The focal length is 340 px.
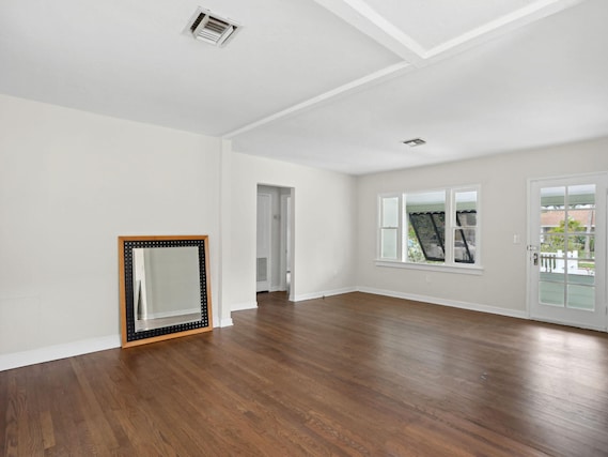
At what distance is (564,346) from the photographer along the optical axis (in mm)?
4104

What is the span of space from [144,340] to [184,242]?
1262mm

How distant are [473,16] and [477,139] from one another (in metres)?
3.00

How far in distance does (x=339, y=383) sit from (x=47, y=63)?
3518mm

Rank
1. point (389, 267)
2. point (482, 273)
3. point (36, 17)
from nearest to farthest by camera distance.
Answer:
1. point (36, 17)
2. point (482, 273)
3. point (389, 267)

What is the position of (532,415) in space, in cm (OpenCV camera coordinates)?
(164, 135, 252)

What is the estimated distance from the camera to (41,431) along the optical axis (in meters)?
2.17

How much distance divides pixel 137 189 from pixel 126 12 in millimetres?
2373

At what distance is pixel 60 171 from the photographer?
3.46 metres

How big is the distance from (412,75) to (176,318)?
12.2 ft

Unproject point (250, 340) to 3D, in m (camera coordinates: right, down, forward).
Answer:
(-0.65, 1.35, 4.06)

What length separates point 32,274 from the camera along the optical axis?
10.7ft

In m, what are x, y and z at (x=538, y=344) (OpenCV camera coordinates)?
(2.78, 1.37, 4.16)

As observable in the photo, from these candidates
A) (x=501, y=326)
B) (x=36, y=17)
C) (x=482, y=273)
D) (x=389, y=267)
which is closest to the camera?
(x=36, y=17)

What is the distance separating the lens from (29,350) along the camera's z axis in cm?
322

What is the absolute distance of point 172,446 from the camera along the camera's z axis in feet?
6.73

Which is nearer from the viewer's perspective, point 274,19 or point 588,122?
point 274,19

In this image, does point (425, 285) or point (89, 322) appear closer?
point (89, 322)

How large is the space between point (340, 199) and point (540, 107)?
4.19 m

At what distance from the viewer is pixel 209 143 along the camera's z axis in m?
4.65

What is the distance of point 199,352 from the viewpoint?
11.9 feet

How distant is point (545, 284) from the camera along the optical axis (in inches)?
207

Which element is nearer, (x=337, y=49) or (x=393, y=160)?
(x=337, y=49)
